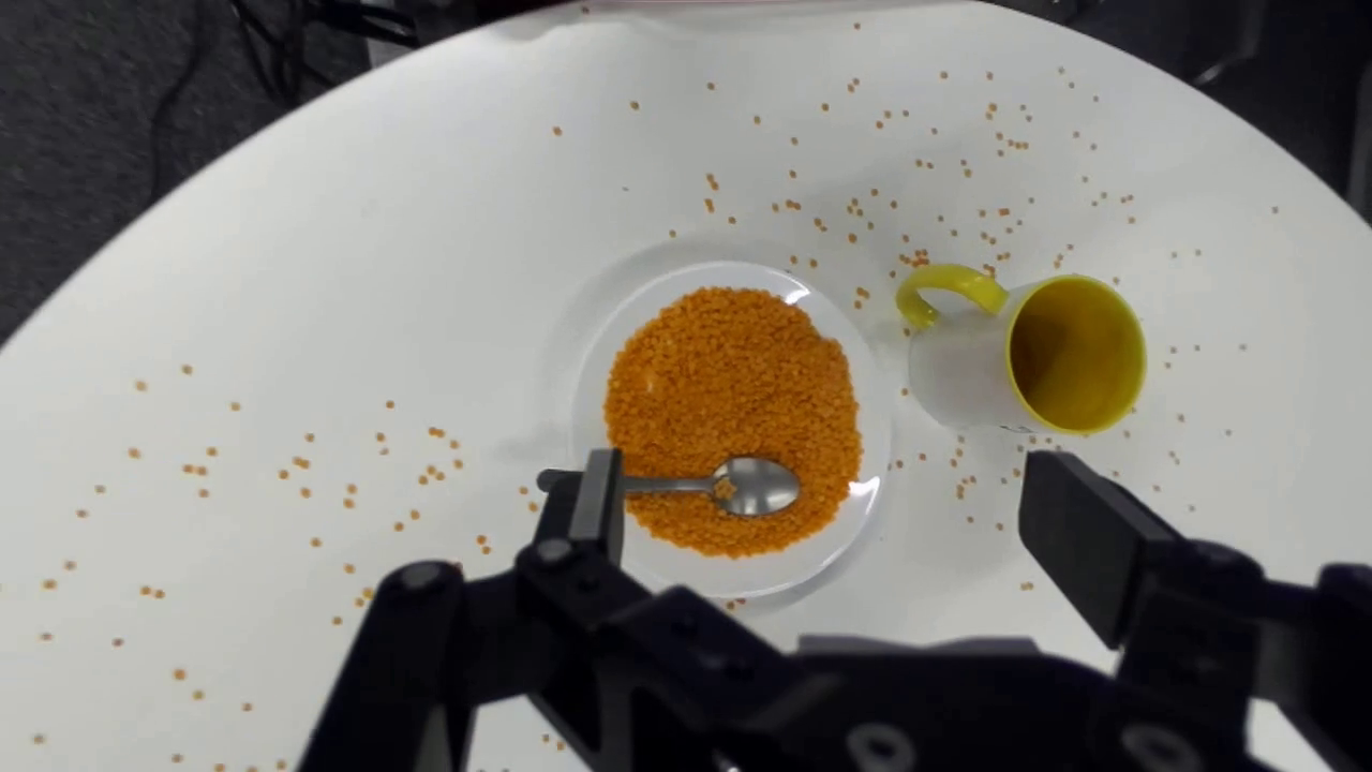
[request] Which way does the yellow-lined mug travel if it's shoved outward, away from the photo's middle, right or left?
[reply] Right
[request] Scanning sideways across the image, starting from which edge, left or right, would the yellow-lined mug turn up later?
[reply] Left
